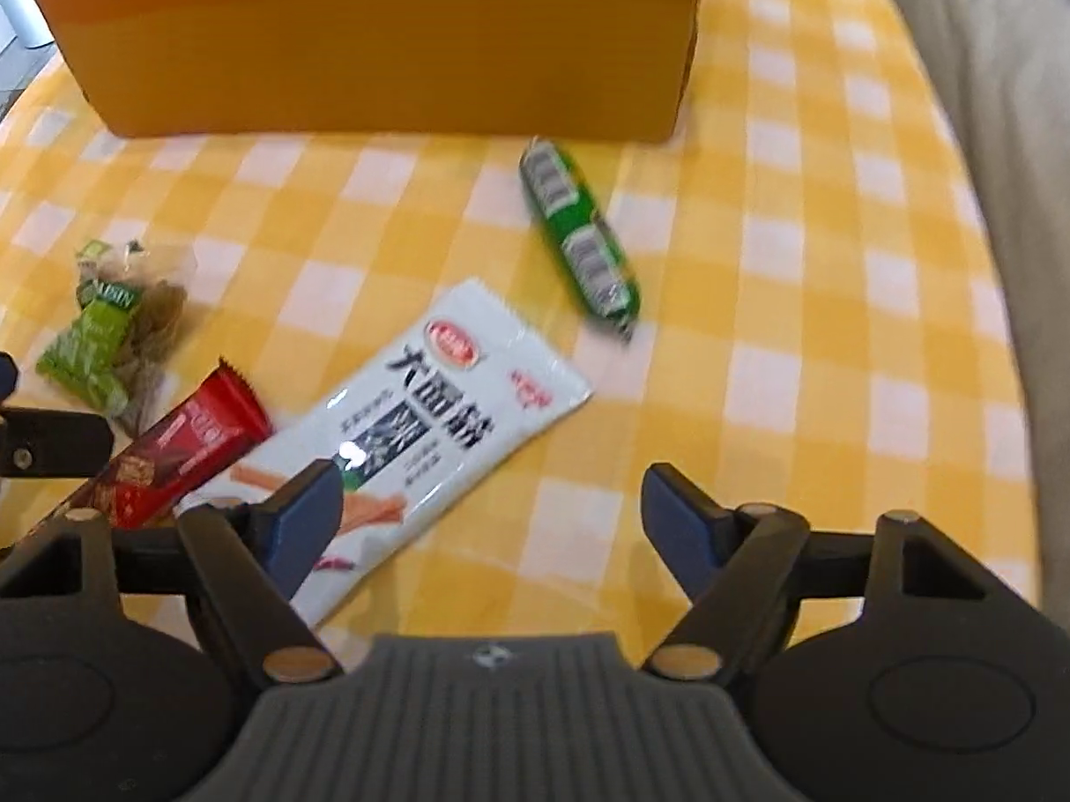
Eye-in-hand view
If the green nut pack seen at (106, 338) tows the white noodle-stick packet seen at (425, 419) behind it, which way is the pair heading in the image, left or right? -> Left.
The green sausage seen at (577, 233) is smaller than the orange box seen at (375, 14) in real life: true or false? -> True.
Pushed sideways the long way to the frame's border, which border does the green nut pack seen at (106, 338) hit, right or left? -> Right.
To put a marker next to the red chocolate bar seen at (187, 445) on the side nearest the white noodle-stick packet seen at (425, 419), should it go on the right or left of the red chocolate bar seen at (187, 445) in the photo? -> Right.
